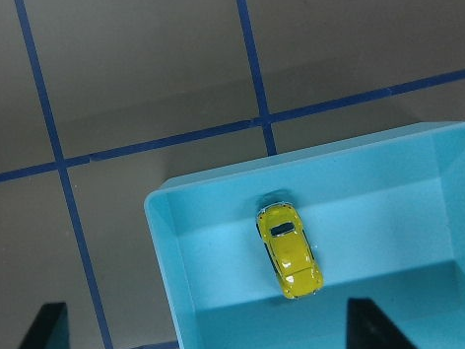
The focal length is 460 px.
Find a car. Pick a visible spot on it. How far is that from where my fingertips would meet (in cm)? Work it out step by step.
Where the fingertips would meet: pixel (204, 311), depth: about 16.0 cm
Car: pixel (279, 224), depth: about 49.5 cm
Ahead = object depth - fingertip depth = 49.5 - 16.0 = 33.5 cm
Right of the fingertips: about 10.6 cm
Down from the fingertips: about 2.7 cm
Total distance = sqrt(ahead^2 + right^2 + down^2) = sqrt(33.5^2 + 10.6^2 + 2.7^2) = 35.2 cm
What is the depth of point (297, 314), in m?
0.537
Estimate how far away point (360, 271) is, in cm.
52.5
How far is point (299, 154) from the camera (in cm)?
46.5
